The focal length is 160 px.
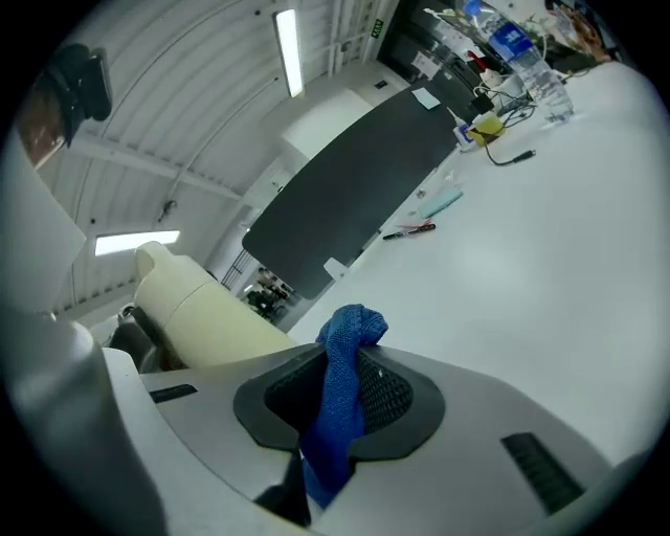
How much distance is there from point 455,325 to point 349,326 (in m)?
0.081

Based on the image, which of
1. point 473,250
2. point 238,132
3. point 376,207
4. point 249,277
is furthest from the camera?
point 249,277

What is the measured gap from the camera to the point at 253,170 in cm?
260.1

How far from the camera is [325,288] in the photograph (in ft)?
1.334

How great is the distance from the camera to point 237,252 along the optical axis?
12.762 feet

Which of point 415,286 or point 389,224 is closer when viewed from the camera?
point 415,286

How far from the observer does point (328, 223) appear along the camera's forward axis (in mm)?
366

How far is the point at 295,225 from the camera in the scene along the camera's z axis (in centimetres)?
35.4

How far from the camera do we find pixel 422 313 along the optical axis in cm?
13.4

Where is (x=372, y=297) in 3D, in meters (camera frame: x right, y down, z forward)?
(0.043, 0.049, 0.227)

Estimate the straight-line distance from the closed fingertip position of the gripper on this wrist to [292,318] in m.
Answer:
3.808

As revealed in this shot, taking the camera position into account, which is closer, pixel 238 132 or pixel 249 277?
pixel 238 132

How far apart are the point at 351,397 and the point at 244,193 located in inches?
145.53

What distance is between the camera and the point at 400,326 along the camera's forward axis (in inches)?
5.73

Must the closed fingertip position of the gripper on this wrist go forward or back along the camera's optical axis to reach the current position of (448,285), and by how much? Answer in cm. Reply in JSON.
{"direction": "forward", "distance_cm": 2.4}

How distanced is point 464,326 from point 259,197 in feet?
13.446

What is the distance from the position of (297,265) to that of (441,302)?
320mm

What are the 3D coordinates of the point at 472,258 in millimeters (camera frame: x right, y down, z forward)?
(123, -6, 125)

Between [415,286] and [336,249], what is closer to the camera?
[415,286]

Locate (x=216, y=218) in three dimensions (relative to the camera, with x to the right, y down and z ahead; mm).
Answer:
(-2631, -962, 2683)

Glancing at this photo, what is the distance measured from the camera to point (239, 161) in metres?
2.125

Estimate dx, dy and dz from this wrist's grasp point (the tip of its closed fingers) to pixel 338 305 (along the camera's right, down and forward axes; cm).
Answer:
(-0.1, 2.6, 19.3)

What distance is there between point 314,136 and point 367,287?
2.573 metres

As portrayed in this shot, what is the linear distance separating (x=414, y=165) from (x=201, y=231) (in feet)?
12.496

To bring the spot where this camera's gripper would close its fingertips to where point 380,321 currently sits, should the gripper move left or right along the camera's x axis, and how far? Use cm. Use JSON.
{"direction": "right", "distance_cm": 3.2}

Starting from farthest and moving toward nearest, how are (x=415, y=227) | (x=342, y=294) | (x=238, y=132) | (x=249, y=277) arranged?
(x=249, y=277)
(x=238, y=132)
(x=342, y=294)
(x=415, y=227)

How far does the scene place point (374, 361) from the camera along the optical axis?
2.95 inches
